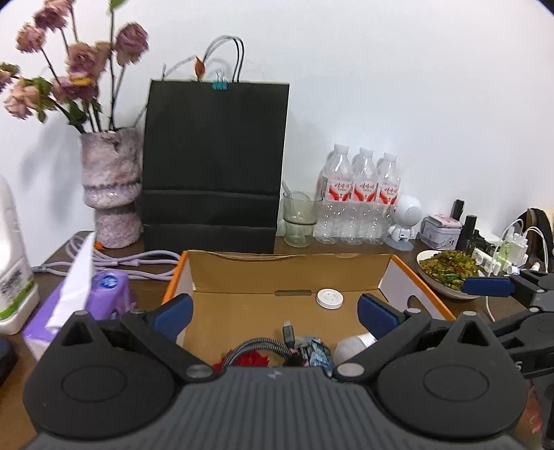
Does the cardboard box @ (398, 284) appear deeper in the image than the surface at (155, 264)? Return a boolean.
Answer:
false
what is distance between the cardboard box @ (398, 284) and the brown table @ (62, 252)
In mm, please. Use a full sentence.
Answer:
distance from the cardboard box @ (398, 284) to the brown table @ (62, 252) is roughly 662 mm
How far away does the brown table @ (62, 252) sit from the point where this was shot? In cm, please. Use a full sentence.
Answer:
The z-distance from the camera to the brown table @ (62, 252) is 41.8 cm.
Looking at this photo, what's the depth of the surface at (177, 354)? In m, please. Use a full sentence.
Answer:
From where the picture was taken, the surface at (177, 354) is about 0.065 m away.
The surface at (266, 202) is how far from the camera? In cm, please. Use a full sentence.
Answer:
The surface at (266, 202) lies at roughly 46.9 cm from the camera.
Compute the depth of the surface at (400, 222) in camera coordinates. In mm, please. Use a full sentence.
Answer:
Along the camera's viewing axis, the surface at (400, 222) is 600 mm out.
